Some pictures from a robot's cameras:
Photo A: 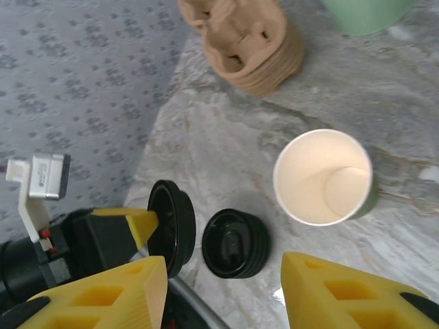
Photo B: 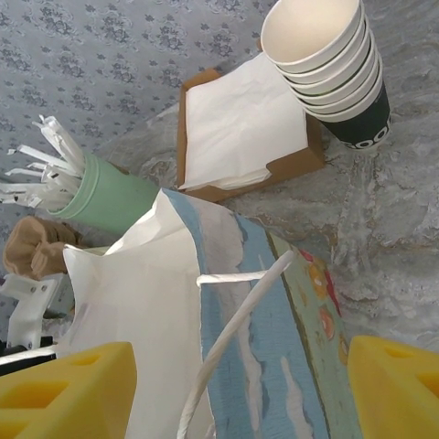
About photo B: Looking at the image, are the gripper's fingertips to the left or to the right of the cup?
Left.

